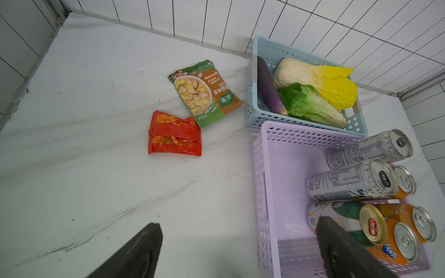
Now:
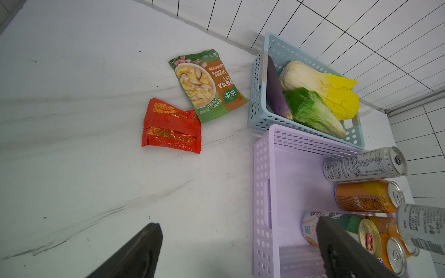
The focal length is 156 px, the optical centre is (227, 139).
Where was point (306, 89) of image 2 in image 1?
[300, 84]
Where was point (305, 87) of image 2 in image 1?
[299, 82]
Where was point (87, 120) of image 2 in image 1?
[102, 136]
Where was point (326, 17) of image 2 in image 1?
[313, 11]
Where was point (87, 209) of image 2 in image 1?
[106, 211]
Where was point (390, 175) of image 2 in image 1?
[394, 159]
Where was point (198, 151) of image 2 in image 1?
[199, 154]
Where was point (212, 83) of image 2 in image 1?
[208, 91]
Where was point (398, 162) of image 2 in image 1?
[401, 145]
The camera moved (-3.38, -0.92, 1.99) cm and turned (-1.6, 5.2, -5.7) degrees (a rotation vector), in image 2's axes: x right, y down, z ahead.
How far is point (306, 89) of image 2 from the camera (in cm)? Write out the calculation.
Match in image 1: (300, 84)
Lens distortion: small
Corrected for the turn = (300, 84) rotated by (1.6, -5.2, 5.7) degrees = (289, 88)
Shift in x = 289 - 306 = -17 px
Pixels from centre = 289 - 227 = 62 px
Depth = (focal length * move right - pixels from centre * move ahead) / shift = (156 * (-3.38) - 62 * 1.99) / (-17) = (-527.28 - 123.38) / (-17) = -650.66 / (-17) = 38.3 cm
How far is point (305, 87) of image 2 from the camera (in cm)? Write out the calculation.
Match in image 1: (299, 82)
Lens distortion: small
Corrected for the turn = (299, 82) rotated by (1.6, -5.2, 5.7) degrees = (288, 86)
Shift in x = 288 - 305 = -17 px
Pixels from centre = 288 - 227 = 61 px
Depth = (focal length * move right - pixels from centre * move ahead) / shift = (156 * (-3.38) - 61 * 1.99) / (-17) = (-527.28 - 121.39) / (-17) = -648.67 / (-17) = 38.2 cm
